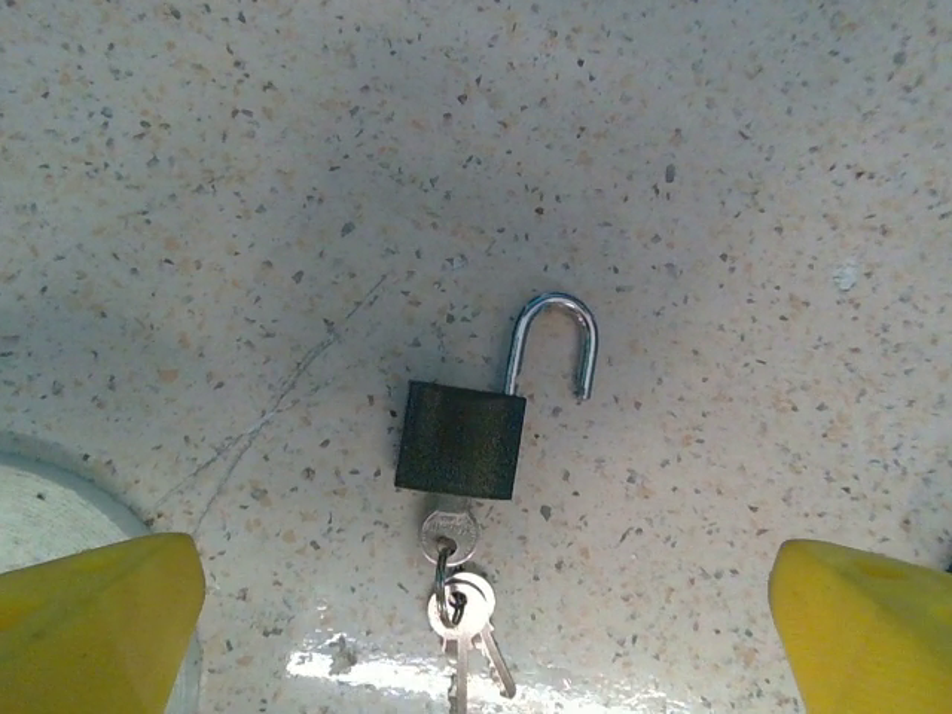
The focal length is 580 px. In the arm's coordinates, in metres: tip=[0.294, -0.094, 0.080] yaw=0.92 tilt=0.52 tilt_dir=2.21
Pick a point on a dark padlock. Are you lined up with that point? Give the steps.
Dark padlock: pixel (461, 439)
Where the gripper would land: (450, 494)
Gap right in the image ≈ 0.003 m
Gap up in the image ≈ 0.015 m
Image right, in the arm's axes = (cos(yaw), sin(yaw)) = (cos(0.92), sin(0.92)) = (0.606, 0.796)
Image up, in the arm's axes = (-sin(yaw), cos(yaw)) = (-0.796, 0.606)
Move = gap right * image right + gap up * image up = 0.003 * (0.606, 0.796) + 0.015 * (-0.796, 0.606) = (-0.010, 0.011) m
Goal = tip + move = (0.294, -0.094) + (-0.010, 0.011) = (0.284, -0.083) m
Length of the move = sqrt((-0.010)^2 + 0.011^2) = 0.015 m
Lined up (within 0.02 m)? 0.015 < 0.02, so yes
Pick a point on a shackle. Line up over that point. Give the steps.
Shackle: pixel (563, 301)
Where the gripper would land: (450, 494)
Gap right in the image ≈ 0.032 m
Gap up in the image ≈ 0.052 m
Image right, in the arm's axes = (cos(yaw), sin(yaw)) = (cos(0.92), sin(0.92)) = (0.606, 0.796)
Image up, in the arm's axes = (-sin(yaw), cos(yaw)) = (-0.796, 0.606)
Move = gap right * image right + gap up * image up = 0.032 * (0.606, 0.796) + 0.052 * (-0.796, 0.606) = (-0.022, 0.057) m
Goal = tip + move = (0.294, -0.094) + (-0.022, 0.057) = (0.272, -0.037) m
Length of the move = sqrt((-0.022)^2 + 0.057^2) = 0.061 m
Lined up already (within 0.02 m)? 0.061 >= 0.02, so no
